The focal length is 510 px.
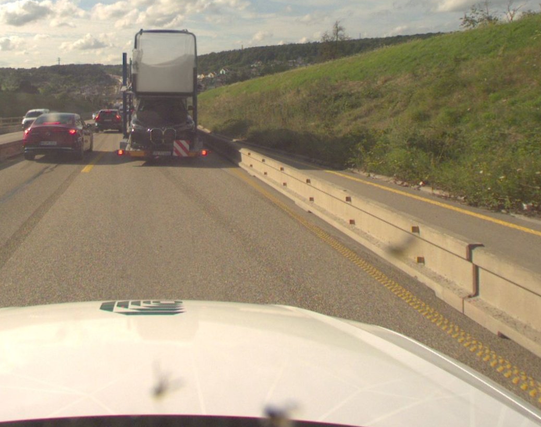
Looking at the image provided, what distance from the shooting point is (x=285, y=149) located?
58.4 ft

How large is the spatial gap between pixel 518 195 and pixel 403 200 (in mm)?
1507

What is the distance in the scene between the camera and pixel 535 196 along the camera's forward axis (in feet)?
27.9

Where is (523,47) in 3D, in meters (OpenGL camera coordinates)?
(8.41, 5.81, -19.66)

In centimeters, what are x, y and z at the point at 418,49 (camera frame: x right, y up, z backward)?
(921, 1057, -3513)

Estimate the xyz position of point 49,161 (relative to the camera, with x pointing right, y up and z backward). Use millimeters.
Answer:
(-6539, 1346, -14072)

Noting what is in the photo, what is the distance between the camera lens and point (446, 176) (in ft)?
32.6

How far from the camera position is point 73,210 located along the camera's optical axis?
7.44m

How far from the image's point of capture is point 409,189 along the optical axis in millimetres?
10339

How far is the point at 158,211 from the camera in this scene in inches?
299

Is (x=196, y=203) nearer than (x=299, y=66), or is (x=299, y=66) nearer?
(x=196, y=203)

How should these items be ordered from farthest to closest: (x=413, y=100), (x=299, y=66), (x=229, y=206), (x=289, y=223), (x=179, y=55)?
1. (x=299, y=66)
2. (x=413, y=100)
3. (x=179, y=55)
4. (x=229, y=206)
5. (x=289, y=223)

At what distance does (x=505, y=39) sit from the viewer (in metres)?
24.8

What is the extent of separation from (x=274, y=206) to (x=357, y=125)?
14.2 m

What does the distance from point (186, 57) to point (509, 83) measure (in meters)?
9.81

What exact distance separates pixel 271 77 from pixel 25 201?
64.9 m

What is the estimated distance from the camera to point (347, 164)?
13.1 meters

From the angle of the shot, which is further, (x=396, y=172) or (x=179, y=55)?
(x=179, y=55)

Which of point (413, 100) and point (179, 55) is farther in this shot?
point (413, 100)

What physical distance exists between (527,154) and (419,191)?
172 centimetres

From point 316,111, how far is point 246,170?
15.8 meters

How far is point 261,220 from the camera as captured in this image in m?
7.18

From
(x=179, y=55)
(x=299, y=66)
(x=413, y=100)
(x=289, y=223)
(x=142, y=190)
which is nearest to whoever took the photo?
(x=289, y=223)
